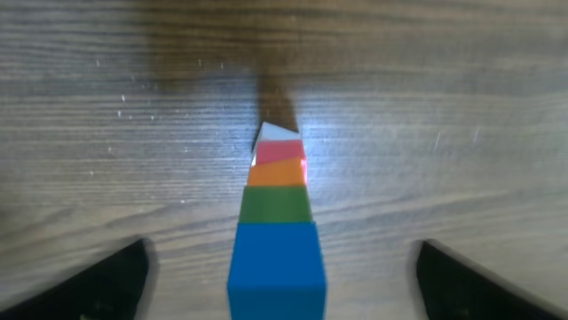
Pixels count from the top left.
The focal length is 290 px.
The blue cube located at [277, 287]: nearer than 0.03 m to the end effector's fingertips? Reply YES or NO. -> YES
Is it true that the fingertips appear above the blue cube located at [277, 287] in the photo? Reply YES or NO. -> YES
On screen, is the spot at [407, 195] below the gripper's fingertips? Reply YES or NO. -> NO
